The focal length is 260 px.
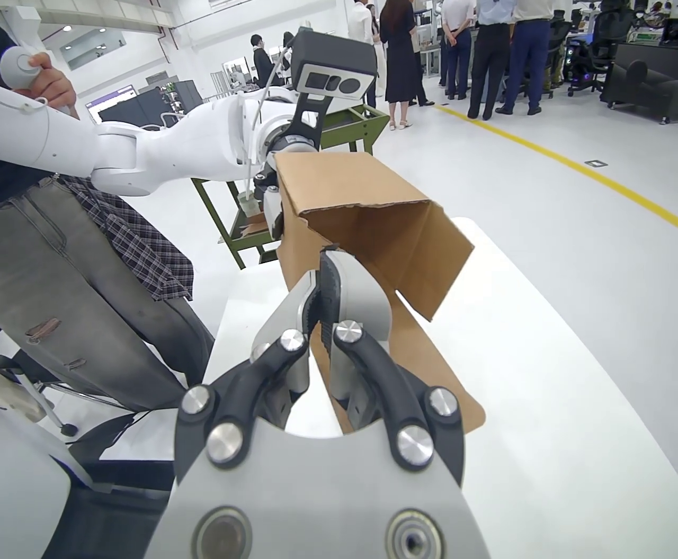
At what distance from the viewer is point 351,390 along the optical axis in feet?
0.265

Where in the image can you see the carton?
[360,211]

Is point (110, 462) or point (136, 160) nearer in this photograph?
point (136, 160)

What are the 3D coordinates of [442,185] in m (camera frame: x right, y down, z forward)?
(0.833, -0.598, 1.826)

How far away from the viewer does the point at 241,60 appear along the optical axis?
4.421 meters

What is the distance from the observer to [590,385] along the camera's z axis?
0.282 m

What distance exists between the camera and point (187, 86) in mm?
4055

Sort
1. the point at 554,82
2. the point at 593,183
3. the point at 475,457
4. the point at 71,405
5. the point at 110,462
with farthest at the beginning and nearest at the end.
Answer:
the point at 554,82 → the point at 593,183 → the point at 71,405 → the point at 110,462 → the point at 475,457

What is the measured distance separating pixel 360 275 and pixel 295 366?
0.132 feet

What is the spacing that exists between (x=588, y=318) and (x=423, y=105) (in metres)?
3.551

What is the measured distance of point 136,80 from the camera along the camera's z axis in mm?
4263

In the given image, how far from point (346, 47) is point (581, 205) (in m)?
1.869

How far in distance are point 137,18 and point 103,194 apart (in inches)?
227.95

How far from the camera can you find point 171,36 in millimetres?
4295

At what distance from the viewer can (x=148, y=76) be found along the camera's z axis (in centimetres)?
431.4

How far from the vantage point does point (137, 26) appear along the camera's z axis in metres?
3.831

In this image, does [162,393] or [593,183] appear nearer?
[162,393]

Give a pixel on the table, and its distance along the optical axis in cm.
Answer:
(556, 370), 30.6 cm

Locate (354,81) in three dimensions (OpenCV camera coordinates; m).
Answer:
(0.021, -0.153, 0.203)
